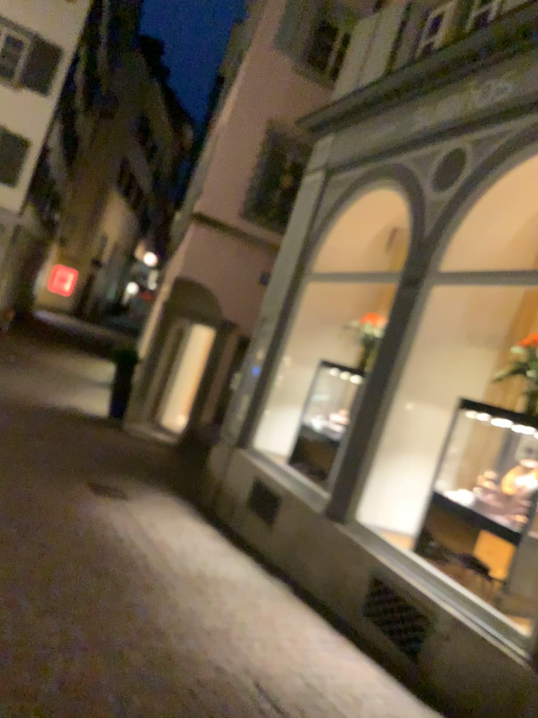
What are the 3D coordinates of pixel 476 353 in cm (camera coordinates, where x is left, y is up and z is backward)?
(-165, -2, -483)

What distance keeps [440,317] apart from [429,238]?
627mm

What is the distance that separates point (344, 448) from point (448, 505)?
1.04 metres

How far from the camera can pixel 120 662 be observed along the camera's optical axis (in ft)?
9.12

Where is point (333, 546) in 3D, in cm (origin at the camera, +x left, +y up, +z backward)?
(-50, -150, -467)

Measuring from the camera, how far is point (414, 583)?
3816 mm

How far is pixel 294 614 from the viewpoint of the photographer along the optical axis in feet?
13.5

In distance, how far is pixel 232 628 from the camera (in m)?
3.59

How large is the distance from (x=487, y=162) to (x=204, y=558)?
373cm

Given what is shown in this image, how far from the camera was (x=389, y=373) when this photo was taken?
483 cm

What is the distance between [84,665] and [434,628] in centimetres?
197

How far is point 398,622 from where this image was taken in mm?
3787

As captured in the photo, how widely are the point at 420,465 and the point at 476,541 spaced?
796 millimetres

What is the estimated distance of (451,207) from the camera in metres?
4.70

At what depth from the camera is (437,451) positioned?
16.1 ft

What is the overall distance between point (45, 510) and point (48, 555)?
875 mm

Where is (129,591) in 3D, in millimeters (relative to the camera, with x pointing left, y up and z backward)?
(842, -1453, -3676)

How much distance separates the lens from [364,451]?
15.6ft
